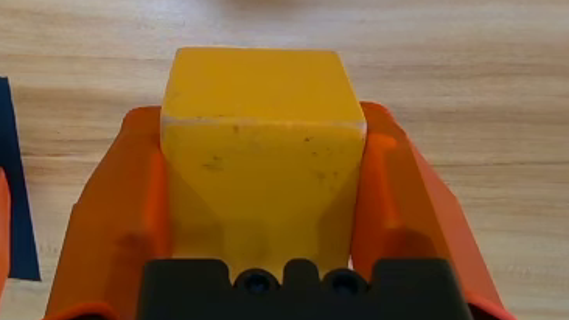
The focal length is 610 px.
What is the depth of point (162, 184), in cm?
12.0
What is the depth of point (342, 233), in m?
0.13
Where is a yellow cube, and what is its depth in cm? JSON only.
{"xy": [265, 126], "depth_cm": 11.8}
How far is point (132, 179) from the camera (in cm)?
11.4
